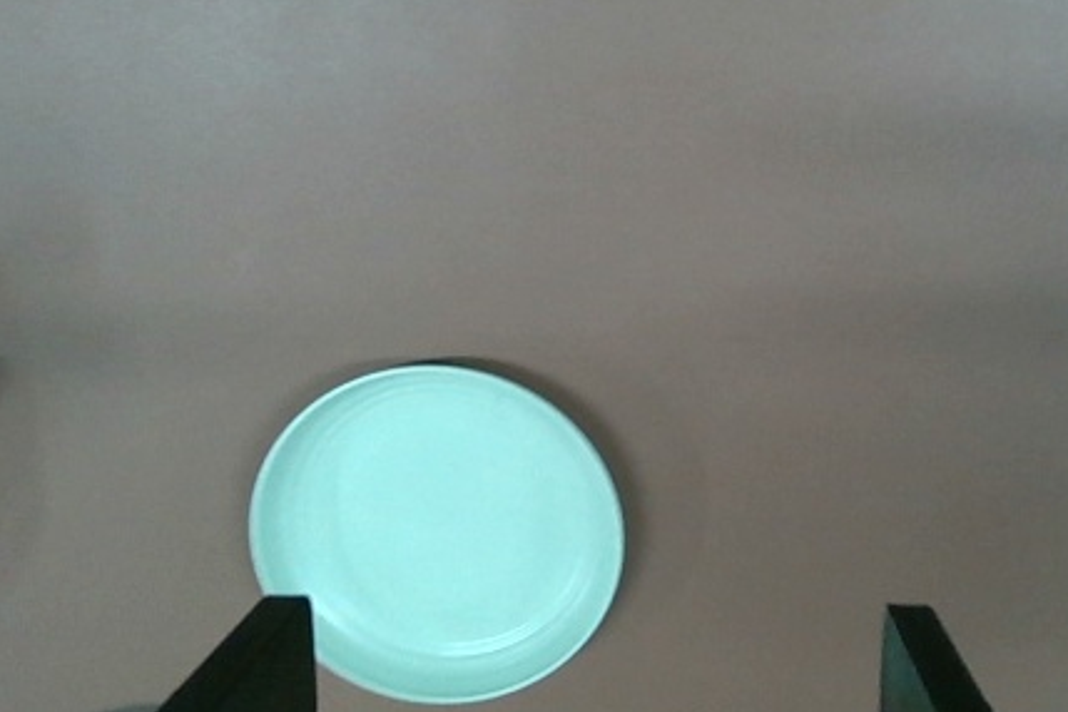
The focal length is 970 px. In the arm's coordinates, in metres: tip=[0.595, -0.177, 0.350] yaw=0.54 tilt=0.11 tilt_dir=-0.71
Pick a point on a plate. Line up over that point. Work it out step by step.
Plate: at (439, 509)
Going straight down, the gripper lands at: (618, 286)
Offset right in the picture ≈ -0.104 m
Offset up in the picture ≈ -0.123 m
Picture right, in the arm's axes = (cos(yaw), sin(yaw)) = (cos(0.54), sin(0.54)) = (0.858, 0.514)
Picture up, in the arm's axes = (-sin(yaw), cos(yaw)) = (-0.514, 0.858)
Move = offset right × picture right + offset up × picture up = -0.104 × (0.858, 0.514) + (-0.123) × (-0.514, 0.858) = (-0.026, -0.159) m
Target = tip + move = (0.595, -0.177) + (-0.026, -0.159) = (0.569, -0.336) m
Distance to move = √((-0.026)² + (-0.159)²) = 0.161 m
Lined up before moving (within 0.02 m)? 0.161 ≥ 0.02, so no
